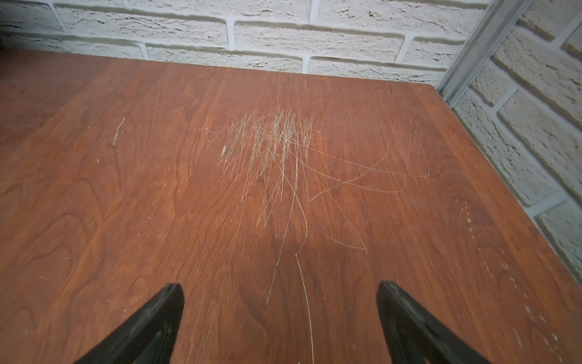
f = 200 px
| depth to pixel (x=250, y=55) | 0.366 m |
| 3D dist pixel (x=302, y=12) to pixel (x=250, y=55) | 0.107 m |
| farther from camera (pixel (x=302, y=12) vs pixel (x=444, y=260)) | pixel (x=302, y=12) |
